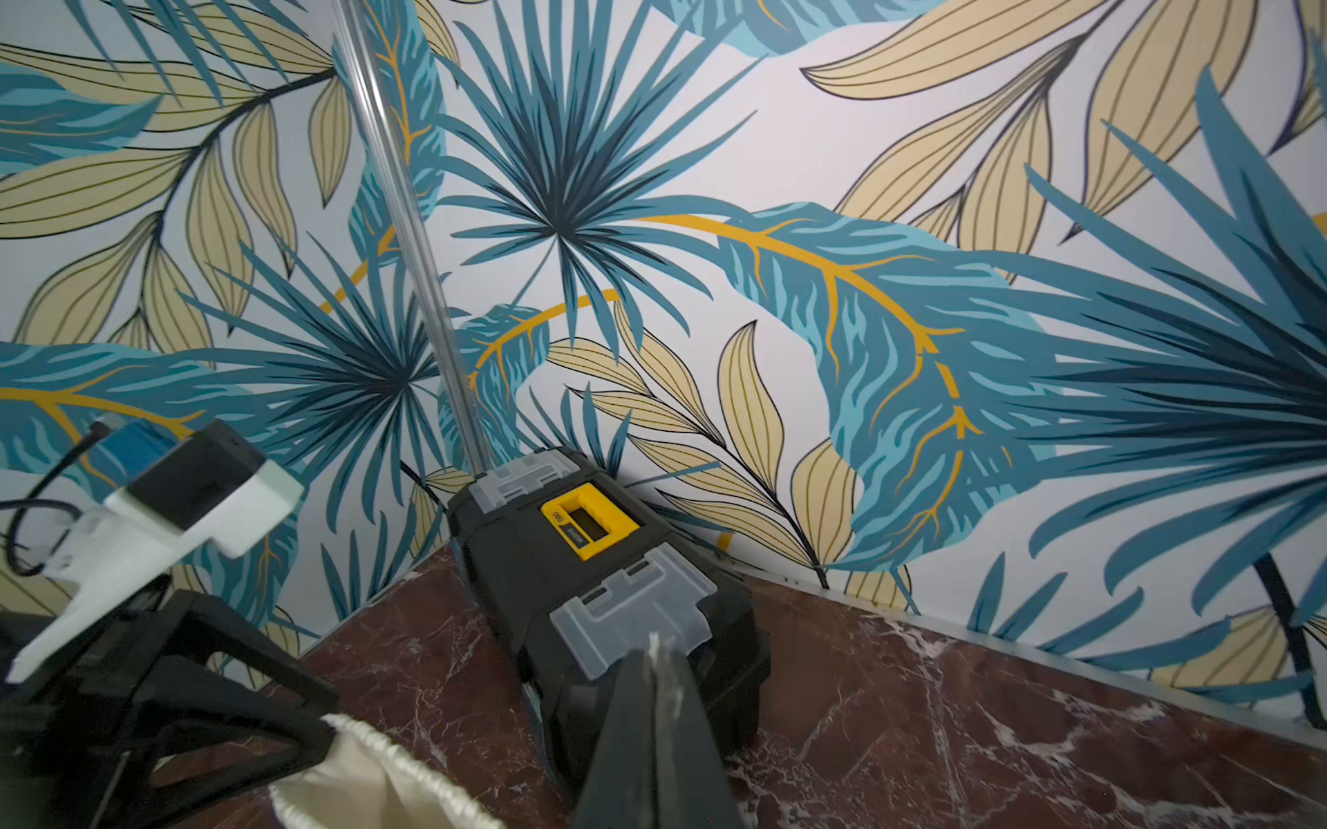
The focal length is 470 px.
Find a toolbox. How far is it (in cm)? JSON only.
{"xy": [582, 574], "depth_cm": 44.9}
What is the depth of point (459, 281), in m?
0.794
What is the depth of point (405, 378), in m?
0.815
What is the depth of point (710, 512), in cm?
71.0
